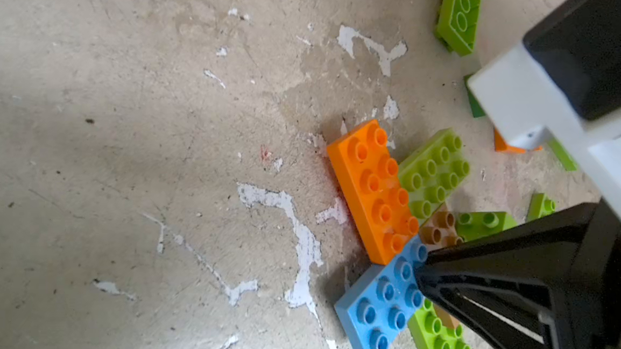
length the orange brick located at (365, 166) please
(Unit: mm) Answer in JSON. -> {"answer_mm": 64}
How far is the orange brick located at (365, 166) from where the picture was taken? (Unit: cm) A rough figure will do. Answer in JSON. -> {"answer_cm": 18}
